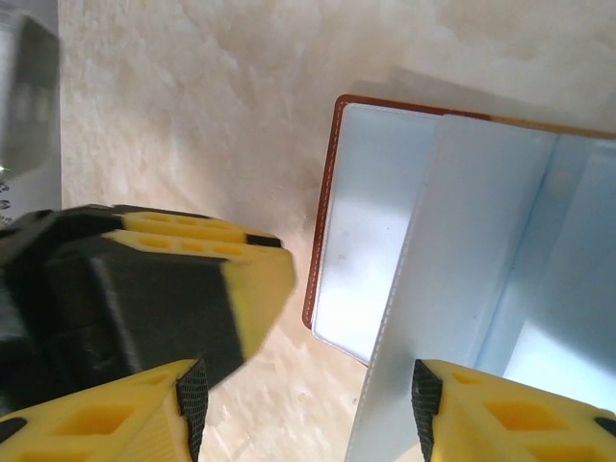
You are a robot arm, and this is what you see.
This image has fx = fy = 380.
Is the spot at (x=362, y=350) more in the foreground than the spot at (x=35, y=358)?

No

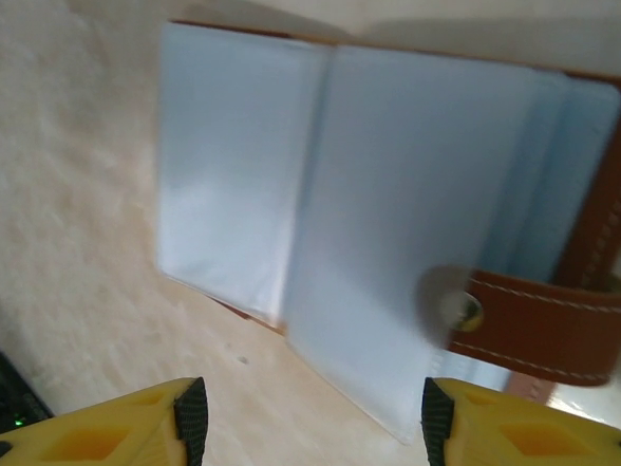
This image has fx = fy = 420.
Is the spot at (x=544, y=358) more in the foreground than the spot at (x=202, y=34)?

Yes

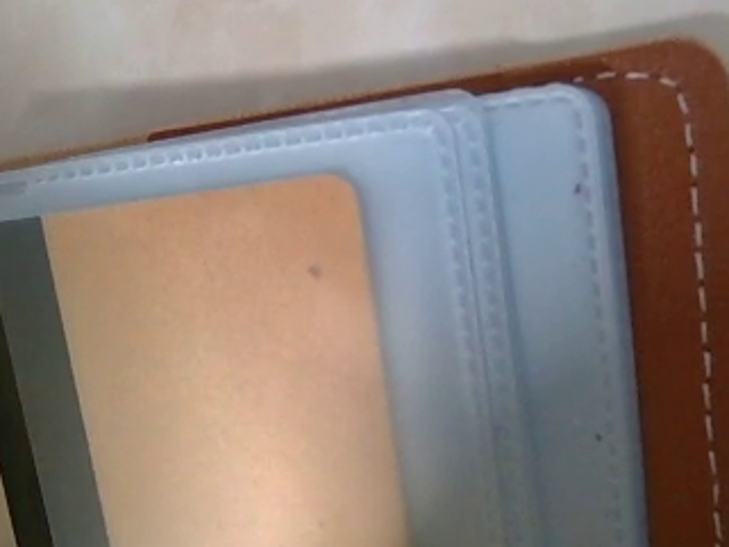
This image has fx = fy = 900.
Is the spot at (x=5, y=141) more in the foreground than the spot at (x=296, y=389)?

No

